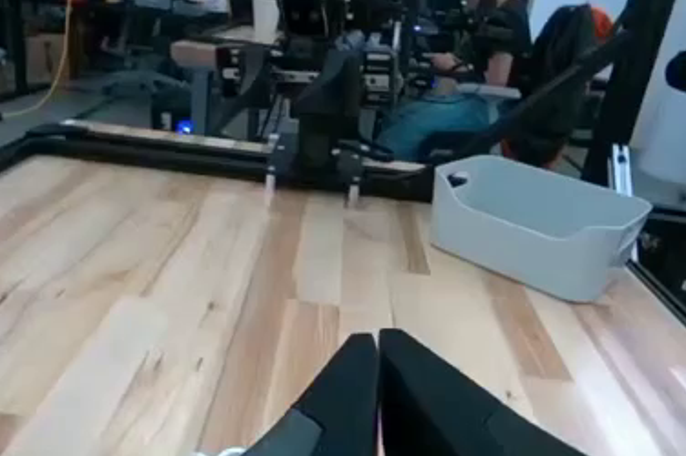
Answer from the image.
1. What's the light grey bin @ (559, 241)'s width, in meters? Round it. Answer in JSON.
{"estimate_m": 0.19}
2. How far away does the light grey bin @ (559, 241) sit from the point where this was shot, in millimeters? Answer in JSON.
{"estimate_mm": 545}
